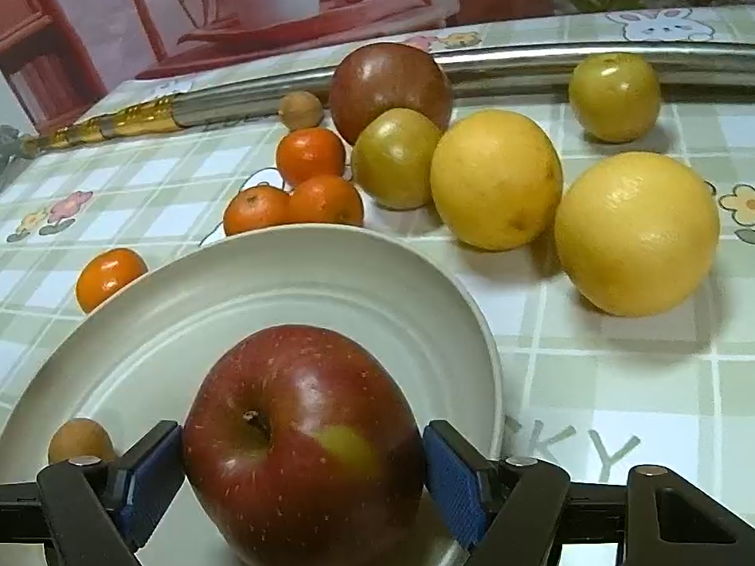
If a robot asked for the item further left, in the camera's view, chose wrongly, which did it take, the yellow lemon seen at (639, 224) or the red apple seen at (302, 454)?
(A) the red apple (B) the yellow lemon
(B) the yellow lemon
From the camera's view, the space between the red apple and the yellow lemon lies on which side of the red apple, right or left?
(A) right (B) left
(A) right
